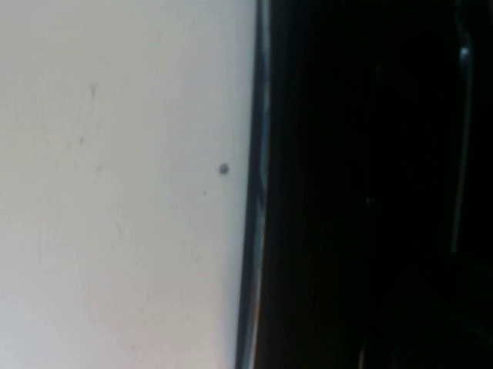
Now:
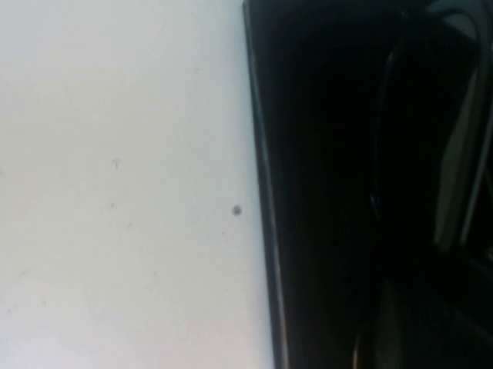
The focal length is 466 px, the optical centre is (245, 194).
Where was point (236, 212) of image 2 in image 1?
[222, 171]
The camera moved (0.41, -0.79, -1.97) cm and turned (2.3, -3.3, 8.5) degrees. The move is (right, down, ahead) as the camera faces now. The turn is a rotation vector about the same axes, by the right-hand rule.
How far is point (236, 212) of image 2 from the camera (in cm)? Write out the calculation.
In image 1: (222, 171)
Lens distortion: small
Without the rotation = (222, 171) rotated by (-2.3, 3.3, -8.5) degrees = (247, 191)
Disparity in y = 191 - 212 = -21 px
Pixels from centre = 191 - 194 = -3 px
Depth = (focal length * move down - pixels from centre * move ahead) / disparity = (466 * (-0.79) - (-3) * (-1.97)) / (-21) = (-368.14 - 5.91) / (-21) = -374.05 / (-21) = 17.8 cm
